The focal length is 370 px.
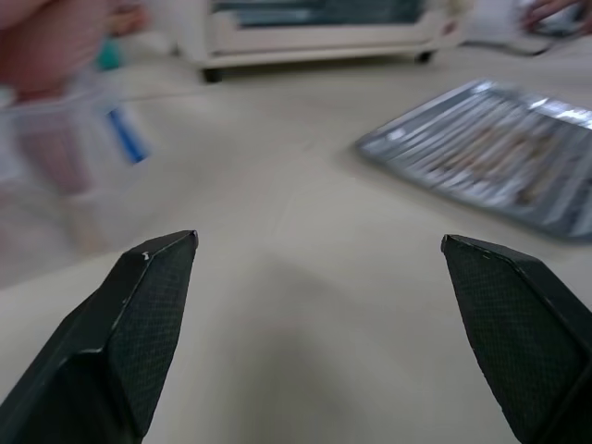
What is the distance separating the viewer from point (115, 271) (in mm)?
69

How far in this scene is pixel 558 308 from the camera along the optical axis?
0.062 metres

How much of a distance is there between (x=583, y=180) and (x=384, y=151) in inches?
5.27

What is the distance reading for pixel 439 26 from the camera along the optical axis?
1.368 ft

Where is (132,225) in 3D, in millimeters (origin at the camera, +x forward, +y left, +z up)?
(183, 82, -1)

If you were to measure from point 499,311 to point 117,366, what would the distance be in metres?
0.074

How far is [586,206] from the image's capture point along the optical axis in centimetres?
21.7

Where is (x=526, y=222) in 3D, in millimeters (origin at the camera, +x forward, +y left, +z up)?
(204, -131, 1)

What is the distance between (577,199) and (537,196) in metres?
0.024

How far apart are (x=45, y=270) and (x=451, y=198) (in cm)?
22.0

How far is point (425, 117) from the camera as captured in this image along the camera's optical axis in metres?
0.308

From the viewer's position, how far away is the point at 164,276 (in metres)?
0.077

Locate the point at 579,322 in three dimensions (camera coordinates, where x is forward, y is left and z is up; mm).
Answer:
(60, -47, -16)

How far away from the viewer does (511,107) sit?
0.340 m

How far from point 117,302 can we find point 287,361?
0.077 meters

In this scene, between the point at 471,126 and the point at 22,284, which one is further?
the point at 471,126

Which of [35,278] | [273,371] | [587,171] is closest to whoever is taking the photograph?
[273,371]

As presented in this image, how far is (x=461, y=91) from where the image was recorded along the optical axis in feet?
1.242

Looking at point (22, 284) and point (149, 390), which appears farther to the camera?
point (22, 284)

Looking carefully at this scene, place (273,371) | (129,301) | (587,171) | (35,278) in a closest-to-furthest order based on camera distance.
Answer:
(129,301) < (273,371) < (35,278) < (587,171)

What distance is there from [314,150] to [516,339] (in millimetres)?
208

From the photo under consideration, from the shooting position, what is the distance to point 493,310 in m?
0.078
